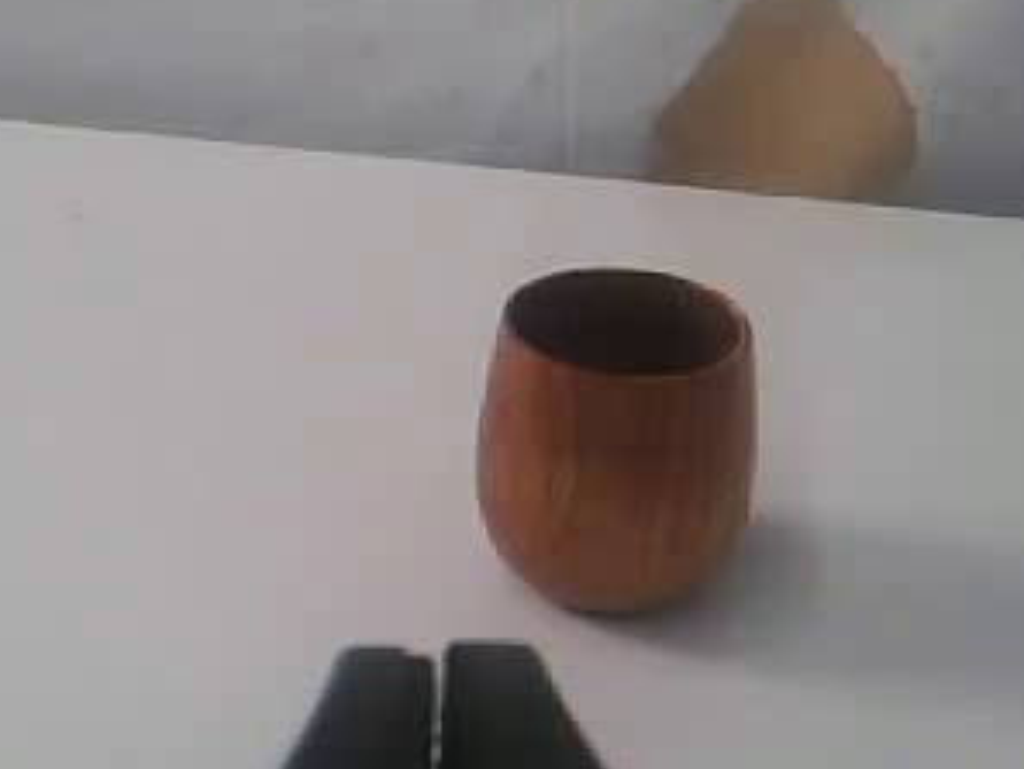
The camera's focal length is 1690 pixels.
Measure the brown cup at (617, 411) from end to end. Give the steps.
Physical size ≈ 9.7 cm
Edge pixels: (617, 270), (617, 612)
Size in pixels = 612 − 270 = 342 px
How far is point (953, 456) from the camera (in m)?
0.55
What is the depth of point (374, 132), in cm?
78.8
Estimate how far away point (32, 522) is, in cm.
49.3
